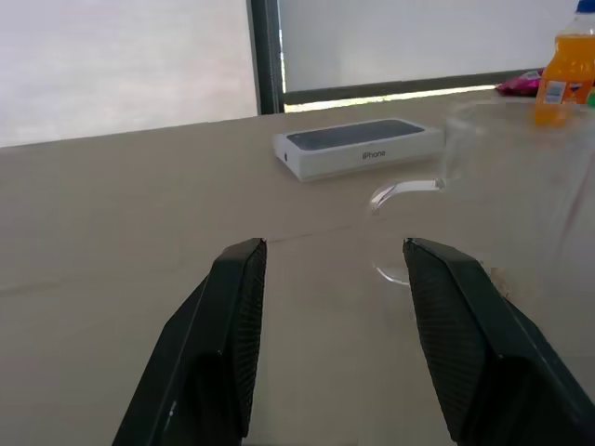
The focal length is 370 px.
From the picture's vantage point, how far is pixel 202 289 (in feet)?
0.243

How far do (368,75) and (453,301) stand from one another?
848 millimetres

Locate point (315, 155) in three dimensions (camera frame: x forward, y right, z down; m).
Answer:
(0.397, 0.019, -0.075)

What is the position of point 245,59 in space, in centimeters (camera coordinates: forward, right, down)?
(76.5, -11.0, -34.9)

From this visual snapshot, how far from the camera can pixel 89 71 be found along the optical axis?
2.148ft

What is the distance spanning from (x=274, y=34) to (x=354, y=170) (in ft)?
1.554

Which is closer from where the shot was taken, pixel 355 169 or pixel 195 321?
pixel 195 321

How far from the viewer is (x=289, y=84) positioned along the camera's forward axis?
31.45 inches

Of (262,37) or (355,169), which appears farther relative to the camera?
(262,37)

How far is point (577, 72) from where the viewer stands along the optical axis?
0.483m

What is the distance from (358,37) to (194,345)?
2.824 feet

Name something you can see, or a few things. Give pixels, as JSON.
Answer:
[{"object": "mug", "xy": [506, 186]}]

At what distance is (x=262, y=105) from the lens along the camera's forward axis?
0.808 meters

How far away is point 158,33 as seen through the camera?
674mm

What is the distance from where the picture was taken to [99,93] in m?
0.676

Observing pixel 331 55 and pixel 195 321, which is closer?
pixel 195 321

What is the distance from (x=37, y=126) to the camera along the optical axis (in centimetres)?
66.1

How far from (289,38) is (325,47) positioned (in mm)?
82
